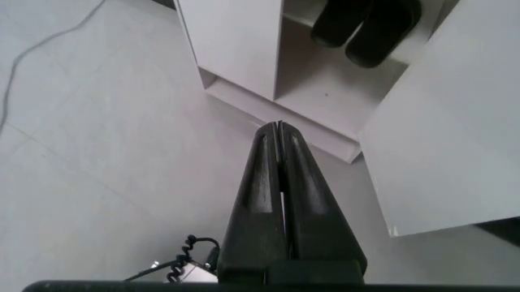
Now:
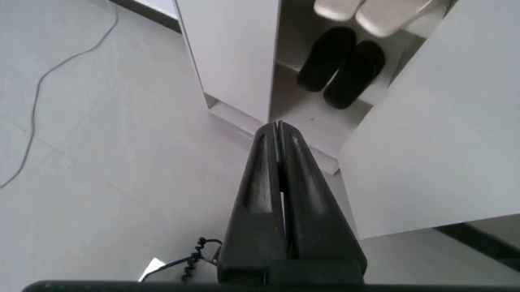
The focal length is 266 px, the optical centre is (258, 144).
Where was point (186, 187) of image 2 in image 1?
[178, 179]
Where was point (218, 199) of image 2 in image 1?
[216, 193]
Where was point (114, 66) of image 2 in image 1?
[100, 45]
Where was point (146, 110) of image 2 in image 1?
[134, 93]
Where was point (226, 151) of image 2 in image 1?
[225, 137]
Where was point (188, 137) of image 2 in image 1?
[181, 122]
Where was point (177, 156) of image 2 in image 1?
[168, 143]
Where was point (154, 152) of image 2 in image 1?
[142, 138]
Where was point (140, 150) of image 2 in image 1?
[126, 137]
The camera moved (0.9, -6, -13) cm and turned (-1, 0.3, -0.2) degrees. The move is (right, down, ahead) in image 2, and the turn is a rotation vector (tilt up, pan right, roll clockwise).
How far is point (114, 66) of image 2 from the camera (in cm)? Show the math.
Same point in image 1: (100, 45)
Lens distortion: small
Corrected for the turn = (100, 45) rotated by (1, -0.3, 0.2) degrees = (97, 39)
Disparity in y = 39 − 66 = -27 px
Pixels from centre = 39 − 144 = -105 px
Depth = (focal length × move down − pixels from centre × move ahead) / disparity = (266 × (-6) − (-105) × (-13)) / (-27) = (-1596 − 1365) / (-27) = -2961 / (-27) = 109.7 cm
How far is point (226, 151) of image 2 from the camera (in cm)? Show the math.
Same point in image 1: (225, 137)
Lens distortion: small
Corrected for the turn = (225, 137) rotated by (1, -0.3, 0.2) degrees = (224, 132)
Disparity in y = 132 − 151 = -19 px
Pixels from centre = 132 − 144 = -12 px
Depth = (focal length × move down − pixels from centre × move ahead) / disparity = (266 × (-6) − (-12) × (-13)) / (-19) = (-1596 − 156) / (-19) = -1752 / (-19) = 92.2 cm
